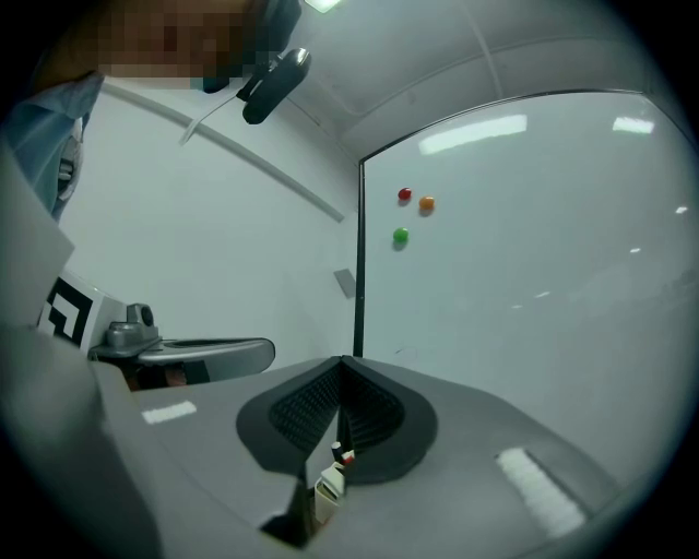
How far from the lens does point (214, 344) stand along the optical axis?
10.1 cm

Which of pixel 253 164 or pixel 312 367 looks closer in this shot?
pixel 312 367

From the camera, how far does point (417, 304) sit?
0.241 metres

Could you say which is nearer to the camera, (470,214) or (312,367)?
(312,367)

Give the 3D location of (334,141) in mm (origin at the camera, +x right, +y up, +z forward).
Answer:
(-156, 1449, 1468)

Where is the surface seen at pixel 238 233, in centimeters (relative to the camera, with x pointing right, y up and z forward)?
(-56.4, 22.4, 73.6)

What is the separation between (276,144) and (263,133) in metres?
0.126

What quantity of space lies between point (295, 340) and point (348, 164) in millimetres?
1753

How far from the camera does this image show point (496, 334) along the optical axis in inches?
6.30

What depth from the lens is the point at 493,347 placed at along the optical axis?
15.8 cm

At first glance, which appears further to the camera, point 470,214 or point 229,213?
point 229,213

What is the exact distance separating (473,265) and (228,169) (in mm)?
1181

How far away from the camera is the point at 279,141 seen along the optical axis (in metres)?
0.955

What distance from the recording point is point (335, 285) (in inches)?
46.07

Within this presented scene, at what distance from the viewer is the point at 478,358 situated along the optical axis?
165 millimetres

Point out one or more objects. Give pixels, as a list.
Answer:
- box [324,490]

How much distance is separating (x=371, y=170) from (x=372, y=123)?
1.549m

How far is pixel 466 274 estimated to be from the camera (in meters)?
0.206
